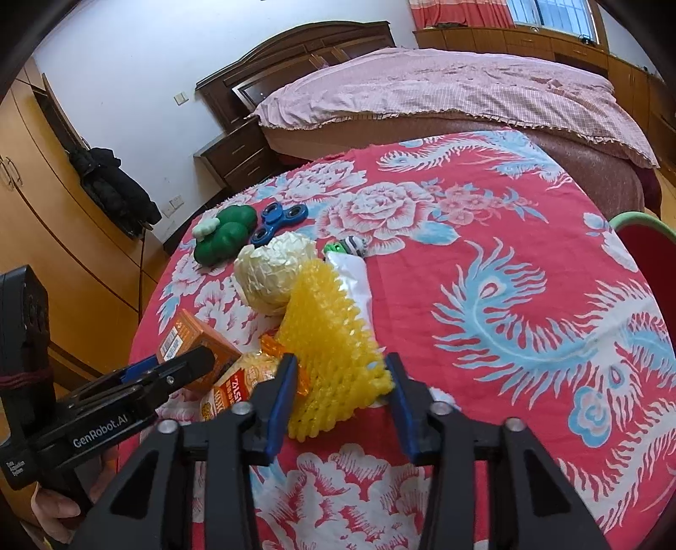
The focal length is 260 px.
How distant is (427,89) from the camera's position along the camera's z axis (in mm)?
622

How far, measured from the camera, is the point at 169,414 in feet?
0.605

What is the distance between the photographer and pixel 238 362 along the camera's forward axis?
150 millimetres

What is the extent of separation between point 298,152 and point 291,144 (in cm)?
6.7

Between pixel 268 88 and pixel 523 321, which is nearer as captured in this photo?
pixel 523 321

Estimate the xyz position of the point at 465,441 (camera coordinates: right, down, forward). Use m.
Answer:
(0.036, 0.042, 0.059)

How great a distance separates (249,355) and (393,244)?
13.5cm

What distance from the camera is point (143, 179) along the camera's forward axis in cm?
131.6

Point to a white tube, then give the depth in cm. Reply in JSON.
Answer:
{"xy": [352, 277], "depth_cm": 16.1}

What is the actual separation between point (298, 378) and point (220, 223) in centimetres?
23.9

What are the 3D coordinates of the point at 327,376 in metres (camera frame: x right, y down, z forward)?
(-0.005, 0.037, 0.114)

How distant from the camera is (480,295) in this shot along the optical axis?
0.150m

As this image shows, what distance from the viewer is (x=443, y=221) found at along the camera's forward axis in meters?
0.198

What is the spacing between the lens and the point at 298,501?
4.53 inches

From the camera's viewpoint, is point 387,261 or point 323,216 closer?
point 387,261

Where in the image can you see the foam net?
(333,352)

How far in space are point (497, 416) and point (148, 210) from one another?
168.3 centimetres

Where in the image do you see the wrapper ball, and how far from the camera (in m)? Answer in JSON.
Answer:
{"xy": [273, 273], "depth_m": 0.150}

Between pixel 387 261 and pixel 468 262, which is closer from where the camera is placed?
pixel 468 262

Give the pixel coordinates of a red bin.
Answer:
(646,254)

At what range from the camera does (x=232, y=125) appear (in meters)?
1.495
